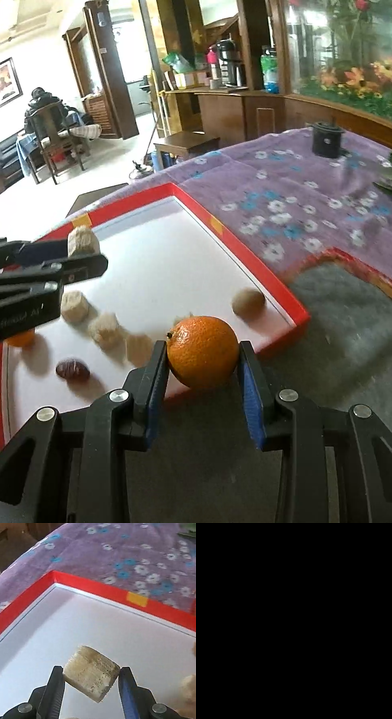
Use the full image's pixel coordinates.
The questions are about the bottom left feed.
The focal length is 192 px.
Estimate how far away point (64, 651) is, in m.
0.20
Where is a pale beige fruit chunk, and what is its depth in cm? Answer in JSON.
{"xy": [91, 677], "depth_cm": 10.4}
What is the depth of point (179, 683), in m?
0.17
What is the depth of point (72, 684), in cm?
10.8
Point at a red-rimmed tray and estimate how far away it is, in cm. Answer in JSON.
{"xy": [93, 584], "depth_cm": 23.6}
